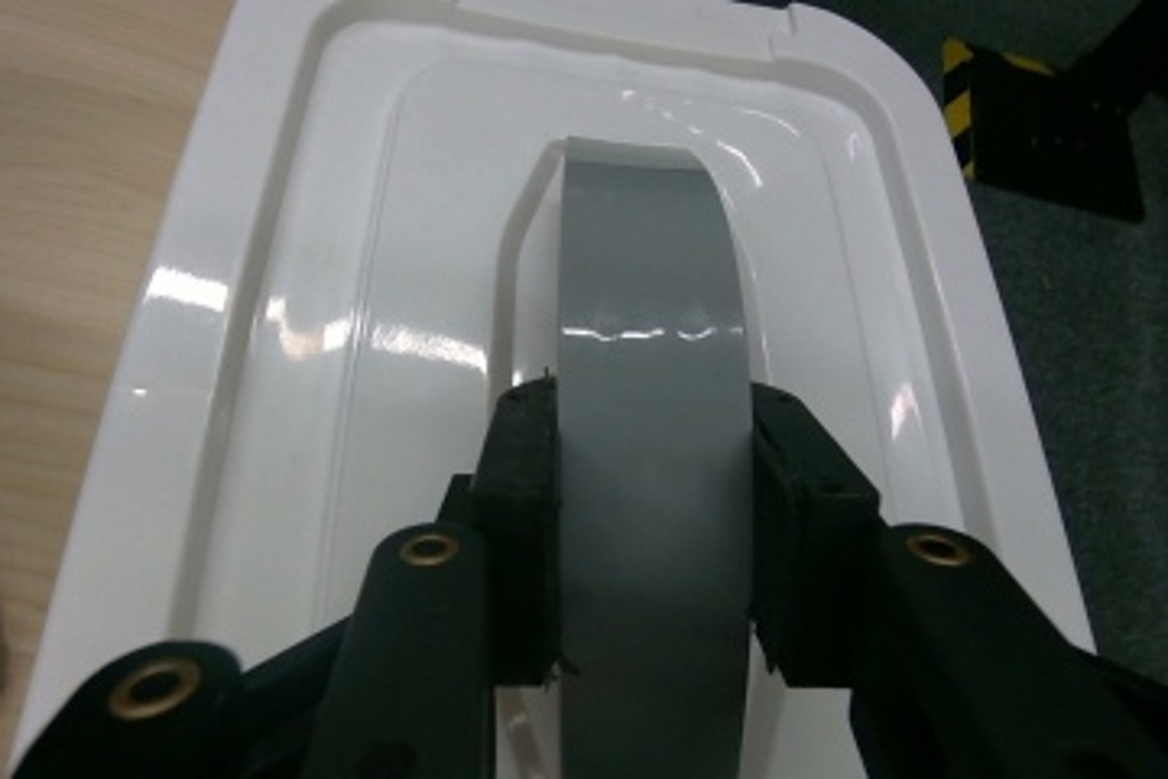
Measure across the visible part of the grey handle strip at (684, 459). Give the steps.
True size ≈ 2.4 cm
Edges: (562, 459), (751, 459)
Size in the image = 751 - 562 = 189 px
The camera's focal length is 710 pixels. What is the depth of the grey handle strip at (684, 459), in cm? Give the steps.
Depth = focal length × true size / size in the image = 710 × 2.4 / 189 = 9.0 cm
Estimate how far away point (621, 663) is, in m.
0.087
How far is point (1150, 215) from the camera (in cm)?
121.5
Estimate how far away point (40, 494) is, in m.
0.205
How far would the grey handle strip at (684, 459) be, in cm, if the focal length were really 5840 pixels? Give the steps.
Depth = focal length × true size / size in the image = 5840 × 2.4 / 189 = 74.2 cm
